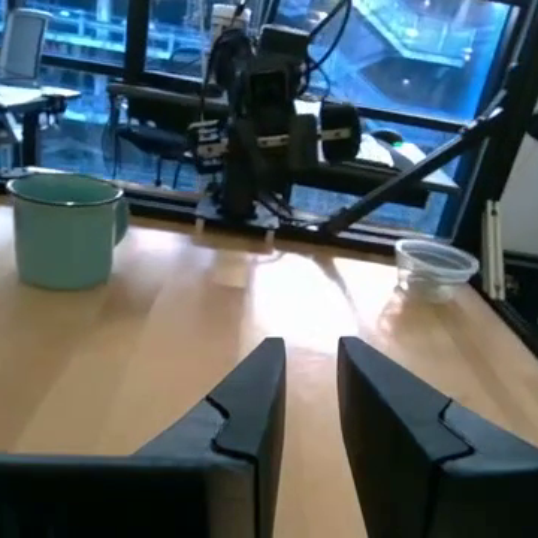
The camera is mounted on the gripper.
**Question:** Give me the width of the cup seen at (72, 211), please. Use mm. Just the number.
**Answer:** 122

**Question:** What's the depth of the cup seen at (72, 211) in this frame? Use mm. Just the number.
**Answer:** 456

